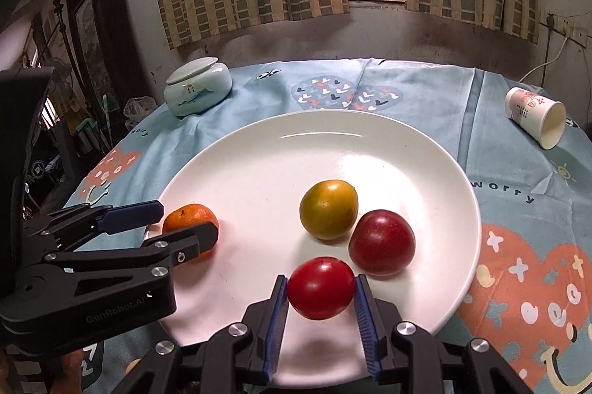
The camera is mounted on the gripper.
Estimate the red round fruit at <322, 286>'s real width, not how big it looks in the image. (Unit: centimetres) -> 3.1
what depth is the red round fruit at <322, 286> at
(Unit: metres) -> 0.105
